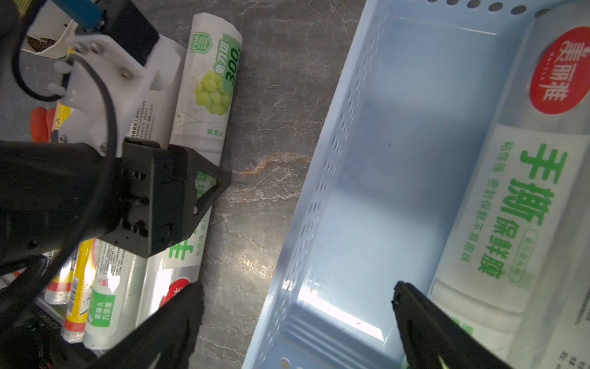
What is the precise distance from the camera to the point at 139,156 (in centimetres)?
12.4

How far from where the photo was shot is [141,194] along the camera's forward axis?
0.407 feet

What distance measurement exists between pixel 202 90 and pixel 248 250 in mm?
154

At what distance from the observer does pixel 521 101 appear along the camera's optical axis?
0.442 ft

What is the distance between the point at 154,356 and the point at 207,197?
5.05 inches

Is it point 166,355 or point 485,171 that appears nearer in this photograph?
point 166,355

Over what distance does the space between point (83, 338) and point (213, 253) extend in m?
0.15

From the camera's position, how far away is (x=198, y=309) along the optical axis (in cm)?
9.8

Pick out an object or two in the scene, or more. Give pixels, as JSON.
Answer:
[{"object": "light blue basket", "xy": [319, 192]}]

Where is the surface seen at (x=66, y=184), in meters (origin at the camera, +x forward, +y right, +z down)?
(0.104, -0.116, 0.002)

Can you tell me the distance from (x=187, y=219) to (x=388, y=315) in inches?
7.24

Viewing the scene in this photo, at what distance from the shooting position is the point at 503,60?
6.65 inches

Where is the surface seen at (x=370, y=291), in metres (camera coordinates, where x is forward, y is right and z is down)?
(0.186, 0.067, 0.093)

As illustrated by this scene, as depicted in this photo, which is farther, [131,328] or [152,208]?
[131,328]

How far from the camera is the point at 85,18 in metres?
0.12

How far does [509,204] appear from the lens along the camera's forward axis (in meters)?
0.13

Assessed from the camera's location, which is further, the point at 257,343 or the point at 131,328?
the point at 131,328

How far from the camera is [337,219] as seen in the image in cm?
19.7
